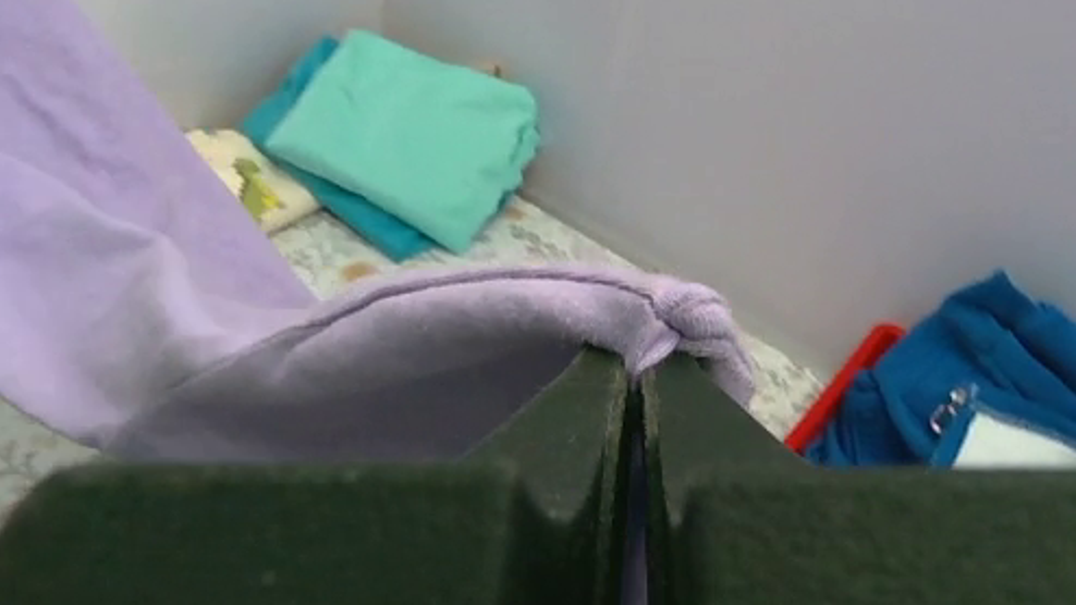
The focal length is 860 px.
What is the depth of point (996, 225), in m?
0.787
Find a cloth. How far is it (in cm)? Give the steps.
Location: (423, 136)
Endpoints: (314, 76), (518, 185)
Size in the image = √((518 − 314)² + (185 − 76)²) = 231 px
Real size ≈ 26.3 cm
Depth = focal length × real size ÷ size in the image = 860 × 26.3 ÷ 231 = 97.9 cm
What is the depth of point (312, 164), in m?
0.938
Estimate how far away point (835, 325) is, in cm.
92.4
